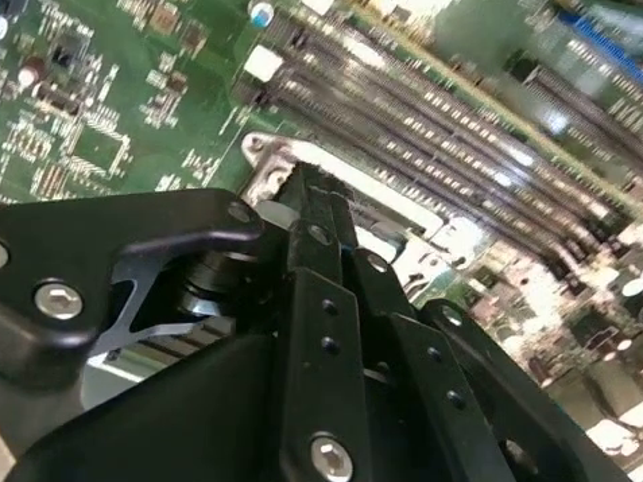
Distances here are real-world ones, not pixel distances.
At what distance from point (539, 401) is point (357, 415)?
48 mm

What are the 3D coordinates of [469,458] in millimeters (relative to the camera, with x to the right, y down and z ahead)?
(20, 29, 74)

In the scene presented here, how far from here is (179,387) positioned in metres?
0.07

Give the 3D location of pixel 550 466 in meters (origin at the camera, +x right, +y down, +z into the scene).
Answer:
(0.038, 0.038, 0.093)

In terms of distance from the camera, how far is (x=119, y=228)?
8.6cm

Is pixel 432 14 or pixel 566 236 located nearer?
pixel 432 14

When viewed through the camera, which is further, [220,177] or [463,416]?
[220,177]

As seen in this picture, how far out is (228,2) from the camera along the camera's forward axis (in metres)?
0.15

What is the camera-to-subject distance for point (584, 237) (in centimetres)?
20.9

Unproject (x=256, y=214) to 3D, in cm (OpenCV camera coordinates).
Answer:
(-1.4, -0.6, 11.5)

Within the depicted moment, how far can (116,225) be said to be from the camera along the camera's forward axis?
8.6 centimetres

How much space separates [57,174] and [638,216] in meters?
0.20

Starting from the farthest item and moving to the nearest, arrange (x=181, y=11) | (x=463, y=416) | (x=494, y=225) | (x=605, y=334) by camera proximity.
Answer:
(x=605, y=334) → (x=494, y=225) → (x=181, y=11) → (x=463, y=416)

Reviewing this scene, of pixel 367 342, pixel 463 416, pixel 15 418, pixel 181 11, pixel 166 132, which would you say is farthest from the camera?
pixel 166 132

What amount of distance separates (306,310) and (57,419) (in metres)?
0.04

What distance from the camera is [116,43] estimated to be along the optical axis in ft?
0.52

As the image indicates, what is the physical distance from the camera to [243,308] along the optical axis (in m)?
0.11

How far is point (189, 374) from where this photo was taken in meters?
0.07

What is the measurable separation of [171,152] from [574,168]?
0.14 meters

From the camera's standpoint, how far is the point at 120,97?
167mm

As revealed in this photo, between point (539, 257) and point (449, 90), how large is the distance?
0.08 meters

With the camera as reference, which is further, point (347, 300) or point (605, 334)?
point (605, 334)

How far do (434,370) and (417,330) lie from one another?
0.01 metres
